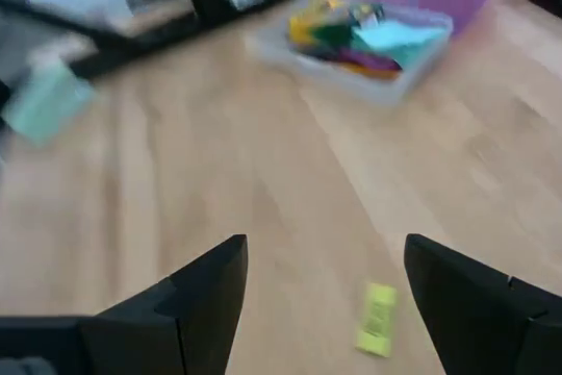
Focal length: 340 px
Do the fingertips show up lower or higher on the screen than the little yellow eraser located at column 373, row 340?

higher

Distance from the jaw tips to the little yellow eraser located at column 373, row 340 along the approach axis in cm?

8.6

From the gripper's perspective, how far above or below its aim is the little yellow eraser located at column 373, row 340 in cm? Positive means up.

-12.5

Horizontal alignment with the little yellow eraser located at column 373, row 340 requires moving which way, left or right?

right

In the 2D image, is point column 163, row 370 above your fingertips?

no

